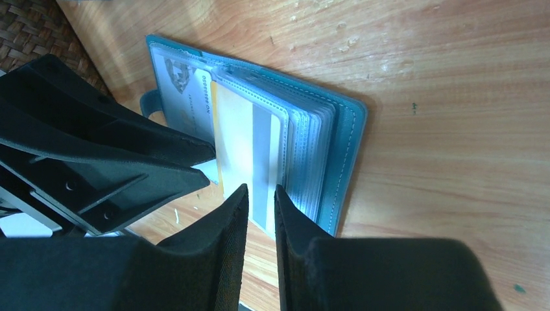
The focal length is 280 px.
From the end effector fingertips to the card holder at 304,103 it is 2.1 in.
